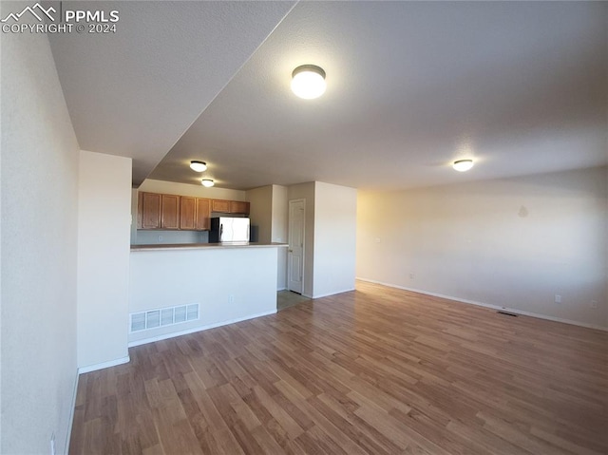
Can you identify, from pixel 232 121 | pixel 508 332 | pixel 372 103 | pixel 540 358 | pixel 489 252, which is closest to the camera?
pixel 372 103

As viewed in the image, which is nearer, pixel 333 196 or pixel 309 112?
pixel 309 112

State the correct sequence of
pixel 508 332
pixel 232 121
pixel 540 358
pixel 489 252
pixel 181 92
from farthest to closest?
pixel 489 252 → pixel 508 332 → pixel 540 358 → pixel 232 121 → pixel 181 92

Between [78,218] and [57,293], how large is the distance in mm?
1298

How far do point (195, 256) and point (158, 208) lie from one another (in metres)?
2.39

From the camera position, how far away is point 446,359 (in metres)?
2.71

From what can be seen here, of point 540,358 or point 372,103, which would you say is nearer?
point 372,103

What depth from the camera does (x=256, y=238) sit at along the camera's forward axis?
241 inches

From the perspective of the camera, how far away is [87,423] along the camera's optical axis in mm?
1737

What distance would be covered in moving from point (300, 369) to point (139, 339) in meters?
2.04

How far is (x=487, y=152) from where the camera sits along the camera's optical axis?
304 centimetres

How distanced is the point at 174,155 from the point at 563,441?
4.75m

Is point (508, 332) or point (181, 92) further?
point (508, 332)

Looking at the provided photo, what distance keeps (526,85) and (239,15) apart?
1968 mm

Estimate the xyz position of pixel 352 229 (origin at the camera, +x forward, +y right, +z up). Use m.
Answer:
(5.78, 1.18, -0.05)

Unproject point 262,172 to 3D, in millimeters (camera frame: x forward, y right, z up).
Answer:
(4344, -752, 1002)

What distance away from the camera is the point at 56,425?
4.16ft

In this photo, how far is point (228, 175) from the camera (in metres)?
4.63

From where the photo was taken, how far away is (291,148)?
303 cm

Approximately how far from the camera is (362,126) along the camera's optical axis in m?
2.33

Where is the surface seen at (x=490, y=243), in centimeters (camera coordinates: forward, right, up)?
(465, 363, -31)

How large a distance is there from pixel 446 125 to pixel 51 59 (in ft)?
9.18

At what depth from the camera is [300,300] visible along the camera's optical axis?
16.0ft
